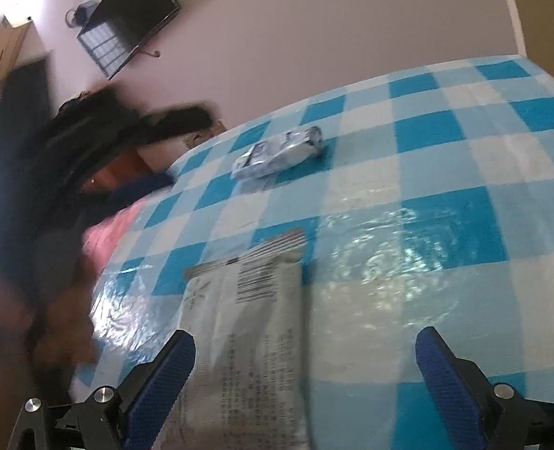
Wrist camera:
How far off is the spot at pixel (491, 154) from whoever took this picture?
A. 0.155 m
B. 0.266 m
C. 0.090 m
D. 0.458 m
A.
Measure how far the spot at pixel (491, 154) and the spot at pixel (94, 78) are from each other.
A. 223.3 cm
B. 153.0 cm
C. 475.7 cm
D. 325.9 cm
A.
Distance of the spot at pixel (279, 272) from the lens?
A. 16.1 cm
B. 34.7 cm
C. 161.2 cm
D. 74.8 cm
A.
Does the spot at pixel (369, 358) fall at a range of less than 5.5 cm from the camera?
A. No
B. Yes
A.
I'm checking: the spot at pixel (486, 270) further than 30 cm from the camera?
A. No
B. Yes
A.
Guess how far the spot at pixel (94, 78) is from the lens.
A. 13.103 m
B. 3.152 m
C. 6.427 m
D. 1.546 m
D.
